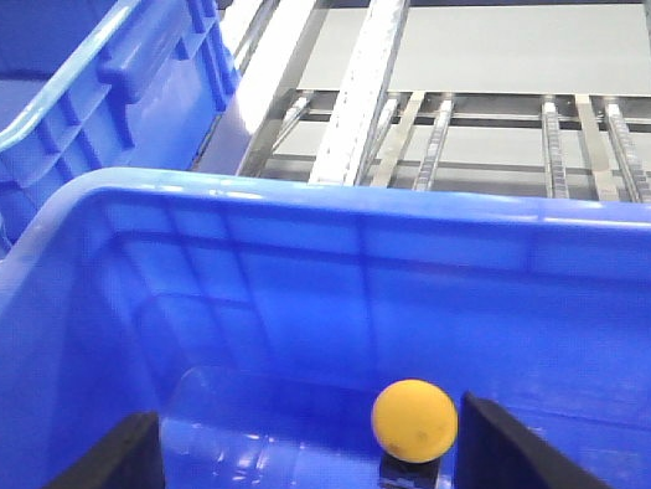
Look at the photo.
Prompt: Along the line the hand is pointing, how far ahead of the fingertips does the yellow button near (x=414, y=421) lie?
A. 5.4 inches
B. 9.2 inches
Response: A

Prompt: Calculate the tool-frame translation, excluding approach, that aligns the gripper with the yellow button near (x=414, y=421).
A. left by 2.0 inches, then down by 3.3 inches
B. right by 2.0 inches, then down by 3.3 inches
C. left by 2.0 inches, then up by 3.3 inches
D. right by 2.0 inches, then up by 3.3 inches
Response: B

